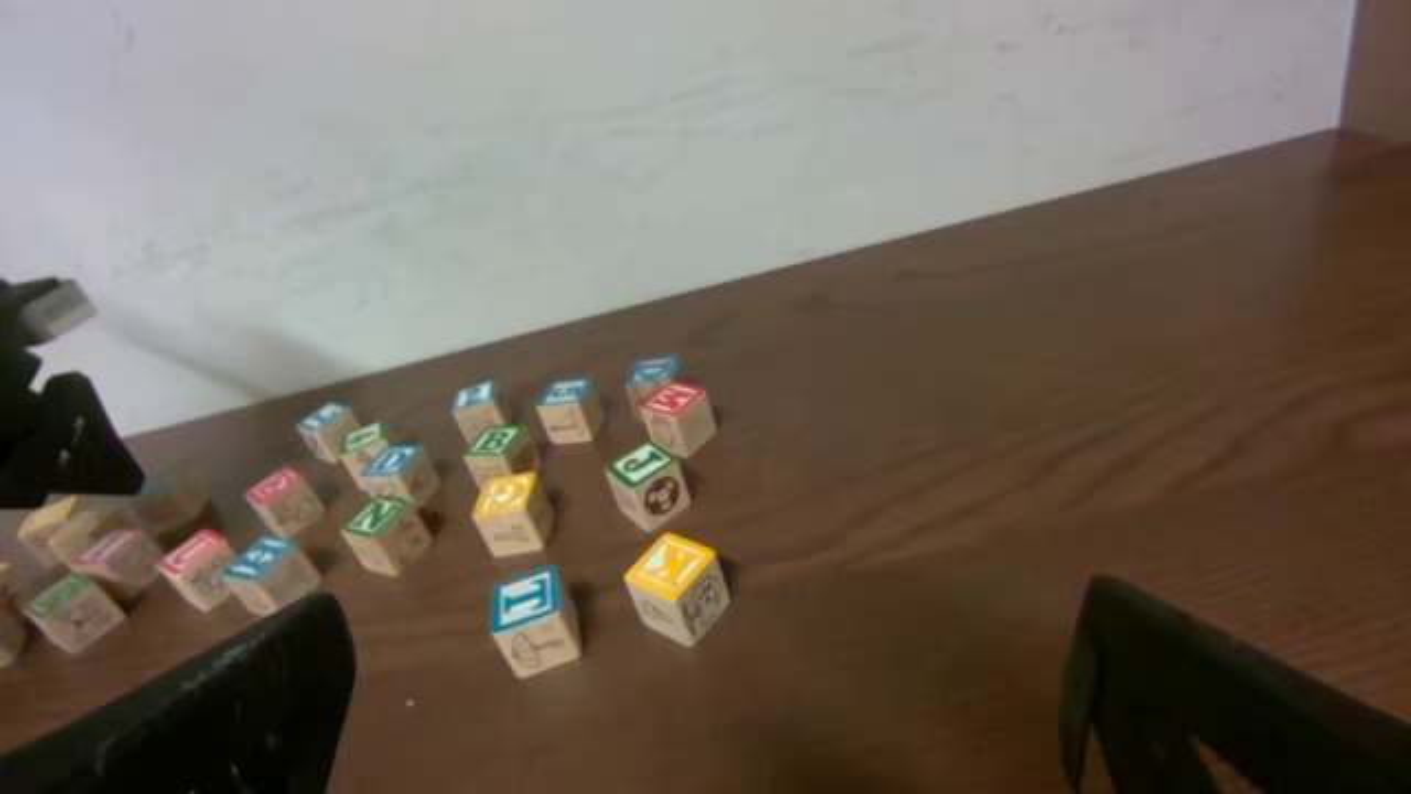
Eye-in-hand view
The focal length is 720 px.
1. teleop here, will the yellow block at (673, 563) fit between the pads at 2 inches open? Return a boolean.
True
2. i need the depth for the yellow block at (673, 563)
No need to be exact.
12 inches
